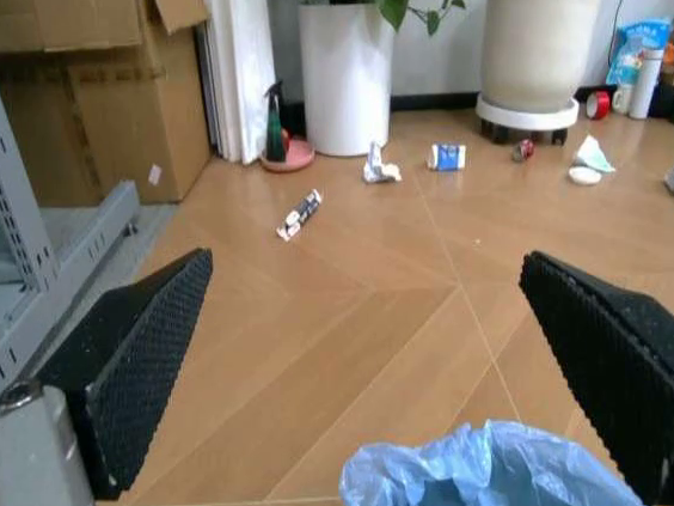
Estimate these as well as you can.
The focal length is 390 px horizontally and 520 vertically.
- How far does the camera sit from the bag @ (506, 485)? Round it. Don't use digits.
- Twenty-nine centimetres.
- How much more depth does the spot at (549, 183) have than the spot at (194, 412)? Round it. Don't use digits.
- Sixty-two centimetres.
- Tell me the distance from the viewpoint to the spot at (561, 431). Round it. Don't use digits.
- Fifty-nine centimetres.
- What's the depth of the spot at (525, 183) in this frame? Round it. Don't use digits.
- One hundred twenty-seven centimetres.
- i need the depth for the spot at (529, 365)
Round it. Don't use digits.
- Seventy centimetres.
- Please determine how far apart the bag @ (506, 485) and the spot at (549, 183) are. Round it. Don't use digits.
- One hundred seventeen centimetres.
